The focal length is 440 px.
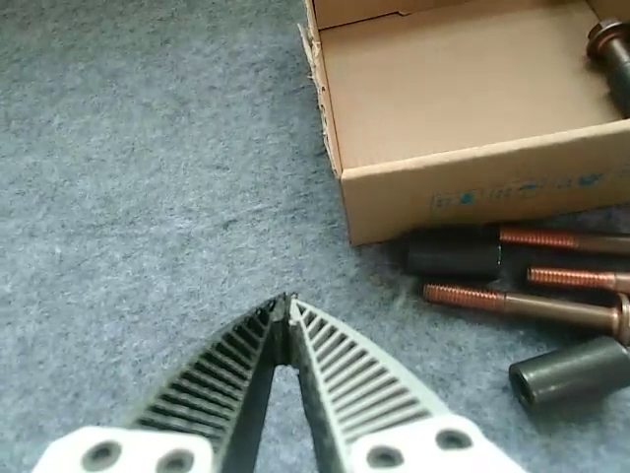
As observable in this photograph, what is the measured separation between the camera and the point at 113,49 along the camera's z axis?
29.9cm

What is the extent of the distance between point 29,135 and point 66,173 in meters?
0.050

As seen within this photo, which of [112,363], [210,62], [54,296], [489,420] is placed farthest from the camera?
[210,62]

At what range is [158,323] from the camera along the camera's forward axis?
0.639ft

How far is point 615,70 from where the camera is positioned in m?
0.202

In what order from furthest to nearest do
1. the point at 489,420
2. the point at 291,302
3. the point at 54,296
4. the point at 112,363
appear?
the point at 54,296 → the point at 112,363 → the point at 489,420 → the point at 291,302

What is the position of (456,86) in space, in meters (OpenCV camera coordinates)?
(0.072, -0.076, 0.227)

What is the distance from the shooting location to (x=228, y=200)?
22.0 centimetres

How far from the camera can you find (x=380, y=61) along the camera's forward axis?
0.802 ft

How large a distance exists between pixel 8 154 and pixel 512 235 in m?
0.282

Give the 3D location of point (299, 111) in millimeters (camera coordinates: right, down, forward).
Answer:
(-8, -67, 241)

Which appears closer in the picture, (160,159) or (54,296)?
(54,296)

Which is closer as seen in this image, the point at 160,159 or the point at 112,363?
the point at 112,363

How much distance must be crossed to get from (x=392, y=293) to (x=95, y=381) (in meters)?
0.129

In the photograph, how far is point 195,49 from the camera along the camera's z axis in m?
0.284

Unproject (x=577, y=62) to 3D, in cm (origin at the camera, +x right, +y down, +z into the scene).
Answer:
(13.0, -8.6, 22.2)

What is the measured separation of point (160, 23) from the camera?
304 millimetres

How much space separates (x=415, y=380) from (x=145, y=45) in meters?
0.287

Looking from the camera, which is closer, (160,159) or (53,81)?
(160,159)

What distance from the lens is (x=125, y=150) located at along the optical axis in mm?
251

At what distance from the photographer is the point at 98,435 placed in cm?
7.5

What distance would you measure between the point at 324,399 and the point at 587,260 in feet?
0.447

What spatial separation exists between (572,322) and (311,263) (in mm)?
101
